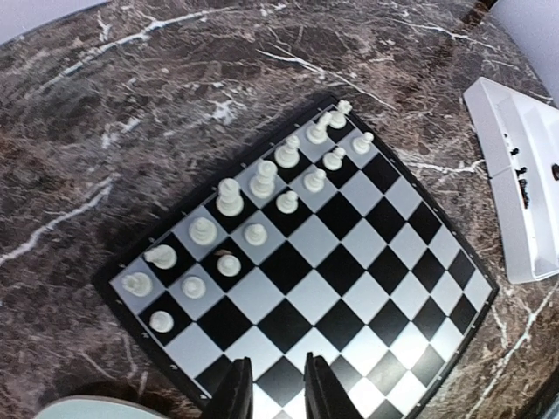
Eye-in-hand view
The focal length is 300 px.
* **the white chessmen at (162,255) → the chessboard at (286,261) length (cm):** 9.3
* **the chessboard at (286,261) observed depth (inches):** 9.0
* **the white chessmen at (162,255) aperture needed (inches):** 0.8
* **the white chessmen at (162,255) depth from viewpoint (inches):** 8.0
